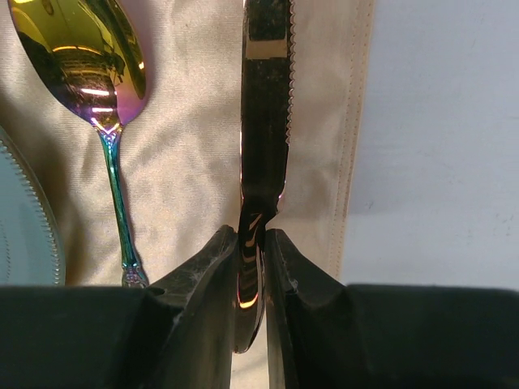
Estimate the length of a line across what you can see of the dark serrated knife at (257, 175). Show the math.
True span ≈ 1.8 cm
Endpoints: (241, 175), (285, 176)
Span in the image = √((285 - 241)² + (176 - 175)²) = 44 px
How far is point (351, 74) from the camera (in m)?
0.133
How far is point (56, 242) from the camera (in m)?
0.149
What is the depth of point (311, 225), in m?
0.168
